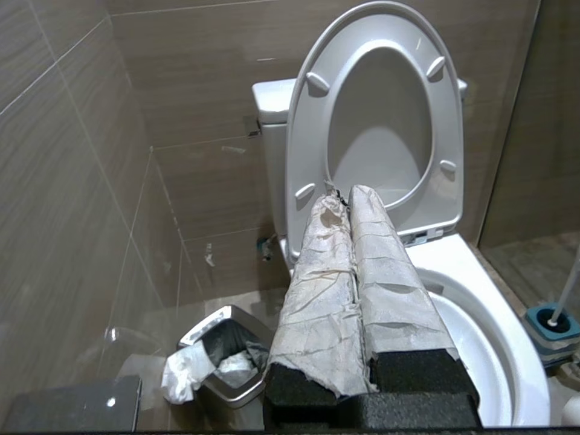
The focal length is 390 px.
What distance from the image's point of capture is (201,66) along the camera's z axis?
0.920 m

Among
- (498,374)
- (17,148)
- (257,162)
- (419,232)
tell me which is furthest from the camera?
(257,162)

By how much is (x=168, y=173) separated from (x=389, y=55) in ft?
2.146

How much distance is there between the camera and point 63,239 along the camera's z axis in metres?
0.481

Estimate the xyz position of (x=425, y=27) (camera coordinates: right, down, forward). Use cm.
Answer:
(23.4, -32.9, 66.8)

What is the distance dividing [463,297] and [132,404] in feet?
2.191

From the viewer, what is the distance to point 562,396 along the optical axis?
98.0 centimetres

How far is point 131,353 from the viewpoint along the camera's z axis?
639 millimetres

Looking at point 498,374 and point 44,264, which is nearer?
point 44,264

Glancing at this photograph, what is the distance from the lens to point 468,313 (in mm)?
790

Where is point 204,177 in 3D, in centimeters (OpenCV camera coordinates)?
(-23.5, -11.0, 109.4)

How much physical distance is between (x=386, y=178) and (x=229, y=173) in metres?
0.467

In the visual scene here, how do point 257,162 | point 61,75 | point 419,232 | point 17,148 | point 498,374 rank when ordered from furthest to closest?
point 257,162, point 419,232, point 498,374, point 61,75, point 17,148

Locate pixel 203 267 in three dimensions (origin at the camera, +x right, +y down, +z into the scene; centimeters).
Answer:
(-28.2, 16.3, 129.0)

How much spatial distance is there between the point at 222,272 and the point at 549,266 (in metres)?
1.129

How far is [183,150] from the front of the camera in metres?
1.036

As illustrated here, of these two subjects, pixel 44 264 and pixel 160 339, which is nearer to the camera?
pixel 44 264

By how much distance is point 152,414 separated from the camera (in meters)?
0.682

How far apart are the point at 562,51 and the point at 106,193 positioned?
1.160 meters

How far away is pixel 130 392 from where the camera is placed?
1.145ft

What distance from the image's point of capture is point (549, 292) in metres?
1.218

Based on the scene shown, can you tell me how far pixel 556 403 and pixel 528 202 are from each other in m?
0.643

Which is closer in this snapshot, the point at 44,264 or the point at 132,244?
the point at 44,264
